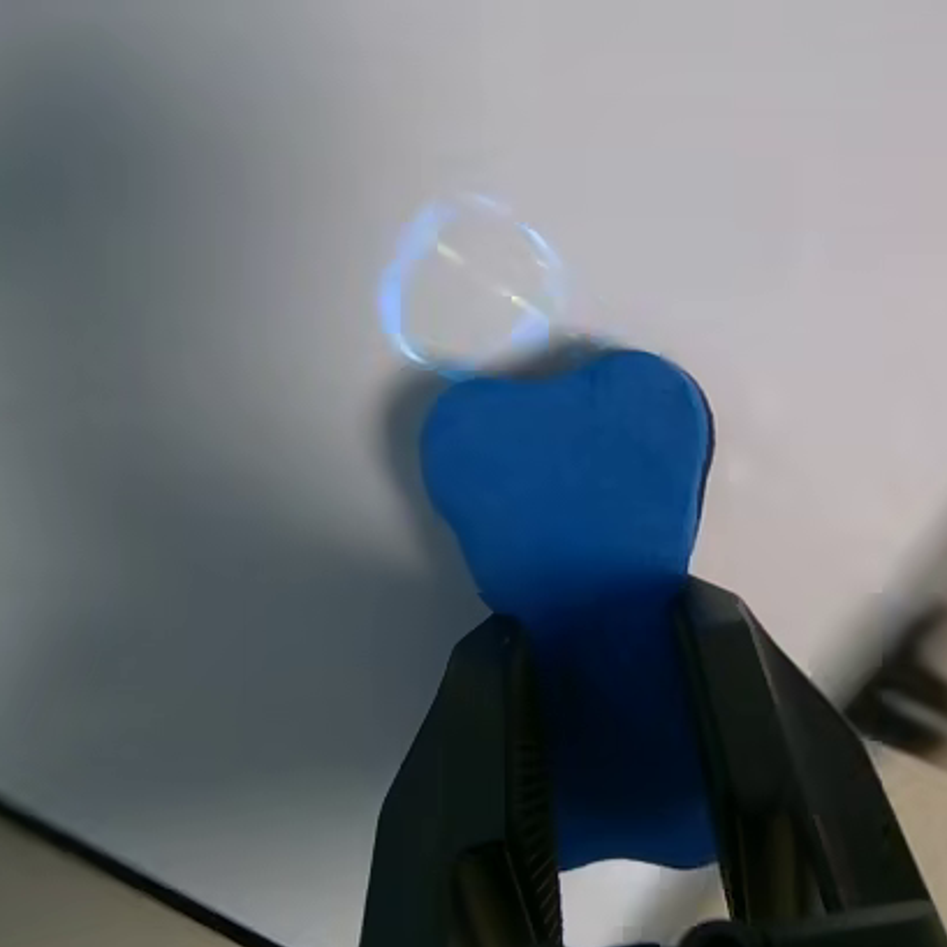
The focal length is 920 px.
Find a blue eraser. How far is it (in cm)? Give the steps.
Pixel: (563, 480)
Endpoints: (566, 374), (569, 867)
Span in the image = √((569 - 566)² + (867 - 374)²) = 493 px
True span ≈ 7.1 cm
Depth = focal length × true span / span in the image = 920 × 7.1 / 493 = 13.2 cm
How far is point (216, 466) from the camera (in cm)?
14.4
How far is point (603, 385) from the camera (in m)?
0.126
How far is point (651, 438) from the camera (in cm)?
12.6
